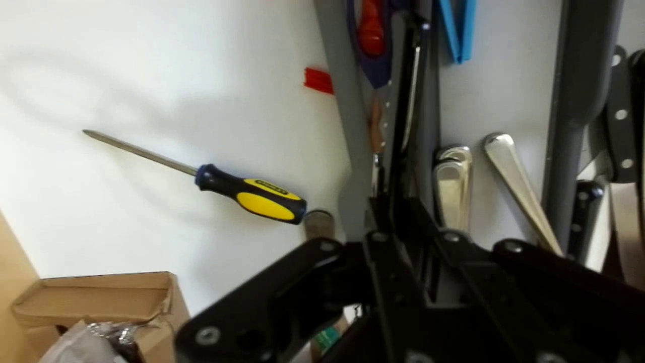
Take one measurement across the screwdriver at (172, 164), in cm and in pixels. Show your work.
Actual size ≈ 19.6 cm
Edge pixels: (82, 130), (304, 214)
Apparent size = sqrt((304 - 82)^2 + (214 - 130)^2) = 237 px
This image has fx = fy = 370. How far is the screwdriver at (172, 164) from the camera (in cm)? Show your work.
Depth = focal length * actual size / apparent size = 370 * 19.6 / 237 = 30.6 cm
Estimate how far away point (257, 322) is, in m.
0.09
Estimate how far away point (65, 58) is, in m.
0.28
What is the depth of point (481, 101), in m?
0.27
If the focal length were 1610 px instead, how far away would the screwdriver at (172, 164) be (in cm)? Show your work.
Depth = focal length * actual size / apparent size = 1610 * 19.6 / 237 = 133.1 cm
